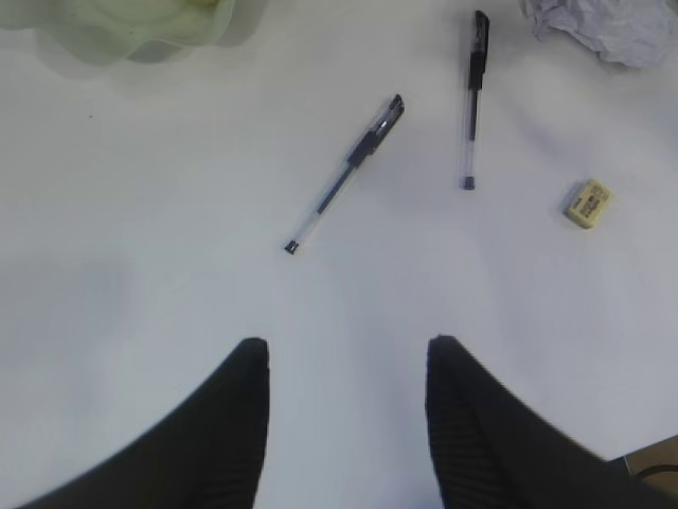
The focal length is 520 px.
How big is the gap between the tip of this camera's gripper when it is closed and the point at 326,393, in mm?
258

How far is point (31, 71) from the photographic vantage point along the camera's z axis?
0.395 meters

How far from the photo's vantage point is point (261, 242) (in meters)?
0.383

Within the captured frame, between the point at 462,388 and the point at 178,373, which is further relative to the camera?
the point at 178,373

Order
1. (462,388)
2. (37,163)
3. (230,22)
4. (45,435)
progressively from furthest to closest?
1. (230,22)
2. (37,163)
3. (45,435)
4. (462,388)

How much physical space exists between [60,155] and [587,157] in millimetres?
402

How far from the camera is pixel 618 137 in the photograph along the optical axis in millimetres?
423

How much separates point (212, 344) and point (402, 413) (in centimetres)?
14.2

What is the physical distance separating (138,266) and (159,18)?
19.5 centimetres

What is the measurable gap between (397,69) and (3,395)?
0.368 m

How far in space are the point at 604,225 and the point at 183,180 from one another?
0.323 metres

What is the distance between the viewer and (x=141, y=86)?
40.0 centimetres

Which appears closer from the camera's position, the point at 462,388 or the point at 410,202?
the point at 462,388

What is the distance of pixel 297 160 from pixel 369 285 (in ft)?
0.360

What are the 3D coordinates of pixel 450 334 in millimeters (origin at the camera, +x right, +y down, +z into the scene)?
(81, 71, 381)

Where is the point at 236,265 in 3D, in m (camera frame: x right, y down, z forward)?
(-0.075, 0.021, 0.379)

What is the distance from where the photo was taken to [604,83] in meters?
0.432

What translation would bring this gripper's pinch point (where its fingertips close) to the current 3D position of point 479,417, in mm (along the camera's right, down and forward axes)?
(20, -3, -37)

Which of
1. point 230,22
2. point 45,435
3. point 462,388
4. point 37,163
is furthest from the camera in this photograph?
point 230,22

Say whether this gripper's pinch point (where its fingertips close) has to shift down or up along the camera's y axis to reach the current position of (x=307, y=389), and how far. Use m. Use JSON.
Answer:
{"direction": "down", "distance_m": 0.075}

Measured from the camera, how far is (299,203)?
39.2 cm

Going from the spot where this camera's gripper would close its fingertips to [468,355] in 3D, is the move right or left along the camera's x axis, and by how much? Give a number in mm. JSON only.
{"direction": "right", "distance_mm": 24}

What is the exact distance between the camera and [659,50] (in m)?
0.440

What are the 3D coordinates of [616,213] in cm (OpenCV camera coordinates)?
(21.6, -1.8, 41.0)

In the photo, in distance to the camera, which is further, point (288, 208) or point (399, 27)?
point (399, 27)

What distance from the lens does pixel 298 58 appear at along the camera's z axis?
414 millimetres

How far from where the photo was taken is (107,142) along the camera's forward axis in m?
0.389
